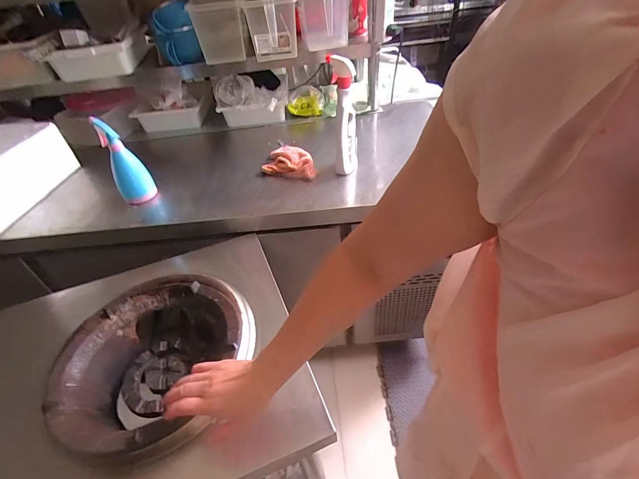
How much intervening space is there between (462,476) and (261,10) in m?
1.021

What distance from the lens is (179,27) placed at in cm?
93.2

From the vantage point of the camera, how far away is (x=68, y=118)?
3.436 ft

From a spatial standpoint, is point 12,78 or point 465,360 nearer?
point 465,360

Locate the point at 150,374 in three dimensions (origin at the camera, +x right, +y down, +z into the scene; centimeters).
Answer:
(-30.4, 24.3, 60.4)

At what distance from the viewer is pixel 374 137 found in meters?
1.010

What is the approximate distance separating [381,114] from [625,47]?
1070 mm

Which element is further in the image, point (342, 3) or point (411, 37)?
point (411, 37)

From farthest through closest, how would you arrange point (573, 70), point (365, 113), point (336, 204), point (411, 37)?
point (411, 37), point (365, 113), point (336, 204), point (573, 70)

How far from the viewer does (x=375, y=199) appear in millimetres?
787

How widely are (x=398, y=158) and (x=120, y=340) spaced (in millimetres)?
757

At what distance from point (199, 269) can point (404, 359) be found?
2.843 ft

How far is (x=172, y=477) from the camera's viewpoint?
17.87 inches

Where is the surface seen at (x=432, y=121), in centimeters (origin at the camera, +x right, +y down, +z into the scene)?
(7.2, -7.5, 21.5)

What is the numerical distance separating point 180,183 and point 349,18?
0.695 metres

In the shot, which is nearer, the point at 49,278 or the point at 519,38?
the point at 519,38

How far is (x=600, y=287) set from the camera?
140 mm

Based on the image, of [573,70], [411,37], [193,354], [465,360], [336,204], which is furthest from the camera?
[411,37]

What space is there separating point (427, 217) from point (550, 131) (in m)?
0.130

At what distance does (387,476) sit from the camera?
1.018 m

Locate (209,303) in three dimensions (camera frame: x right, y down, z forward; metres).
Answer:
(-0.208, 0.121, 0.638)

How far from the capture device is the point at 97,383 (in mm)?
575

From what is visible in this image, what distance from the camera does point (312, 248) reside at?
851 millimetres
